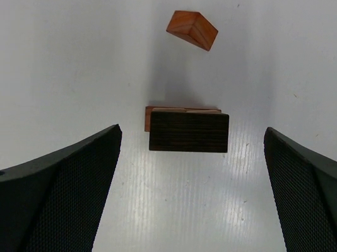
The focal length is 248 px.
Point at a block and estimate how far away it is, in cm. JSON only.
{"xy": [192, 29], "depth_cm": 28.0}
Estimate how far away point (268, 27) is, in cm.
31.6
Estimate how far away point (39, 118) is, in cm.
29.0
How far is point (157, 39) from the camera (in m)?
0.304
